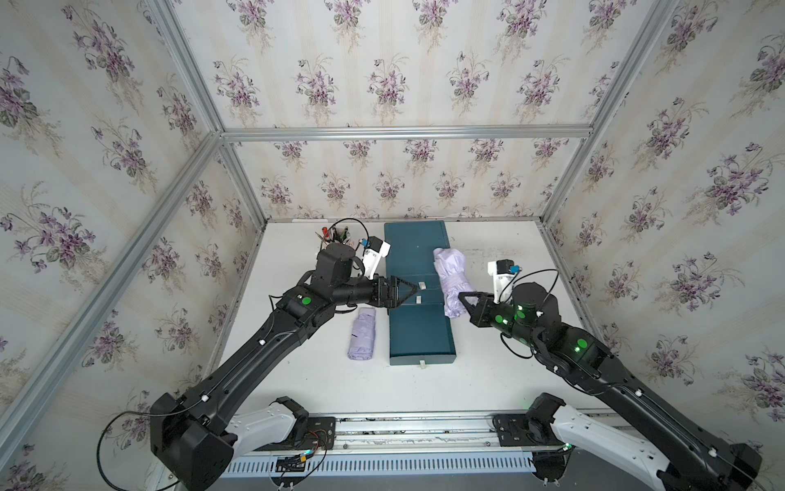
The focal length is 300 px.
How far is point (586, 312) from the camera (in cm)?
102.5
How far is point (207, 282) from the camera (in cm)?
93.6
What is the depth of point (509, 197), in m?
1.203
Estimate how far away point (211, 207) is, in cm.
94.7
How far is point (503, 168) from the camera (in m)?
1.107
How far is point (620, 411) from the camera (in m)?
0.466
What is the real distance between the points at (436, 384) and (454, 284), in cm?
31.6
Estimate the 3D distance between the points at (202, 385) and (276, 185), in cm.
86.1
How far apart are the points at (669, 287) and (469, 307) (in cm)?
54.1
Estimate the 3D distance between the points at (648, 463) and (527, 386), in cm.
34.7
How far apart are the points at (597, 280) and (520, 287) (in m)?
0.655
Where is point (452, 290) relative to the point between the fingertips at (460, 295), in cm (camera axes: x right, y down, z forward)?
-1.9, -1.2, 0.1
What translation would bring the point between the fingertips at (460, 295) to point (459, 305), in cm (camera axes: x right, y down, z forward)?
-0.8, 1.9, -2.1
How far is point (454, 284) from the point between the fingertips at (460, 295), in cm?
3.0
